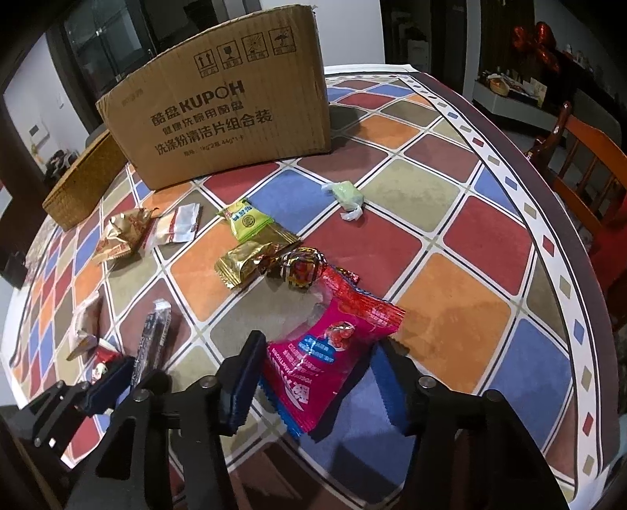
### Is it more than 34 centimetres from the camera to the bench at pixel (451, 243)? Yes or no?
no

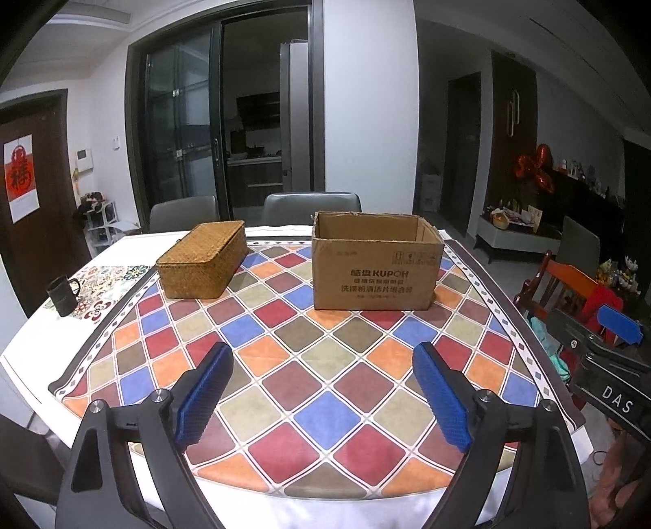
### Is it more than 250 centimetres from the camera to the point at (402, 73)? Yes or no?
no

